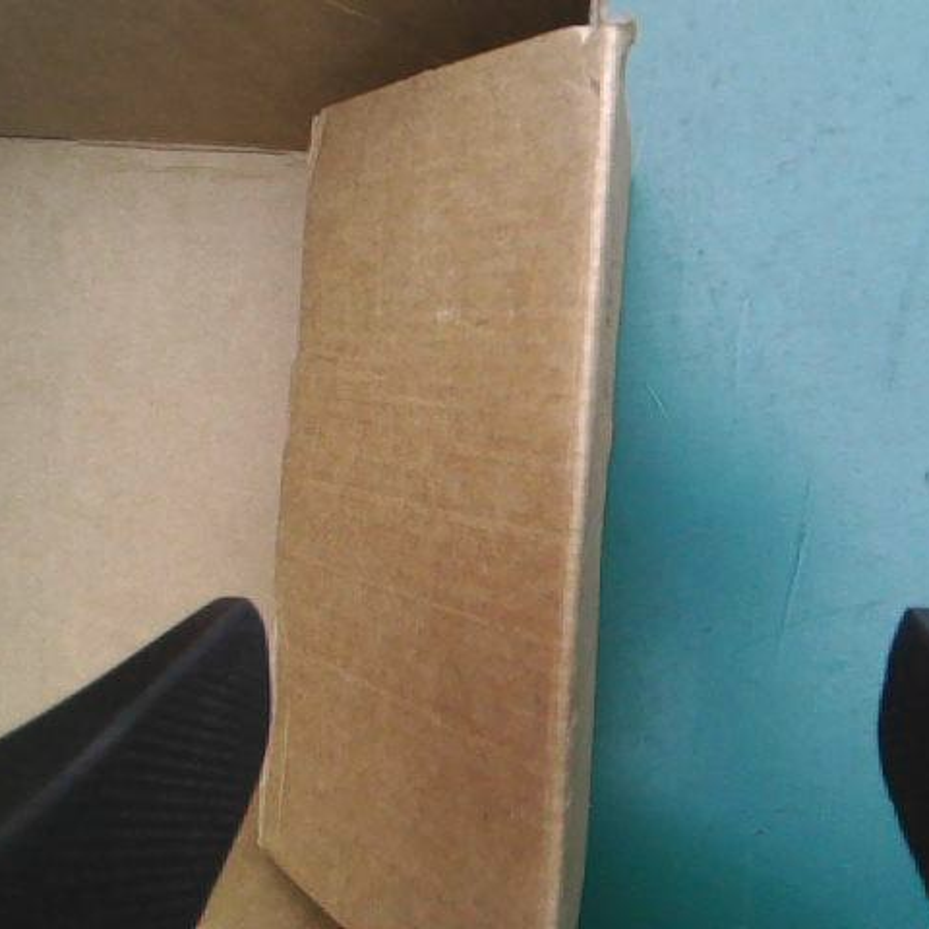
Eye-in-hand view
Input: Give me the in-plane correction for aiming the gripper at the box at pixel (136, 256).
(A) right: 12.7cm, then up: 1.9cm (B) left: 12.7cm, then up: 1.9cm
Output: B
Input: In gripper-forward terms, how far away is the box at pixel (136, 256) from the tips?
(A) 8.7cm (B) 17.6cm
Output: B
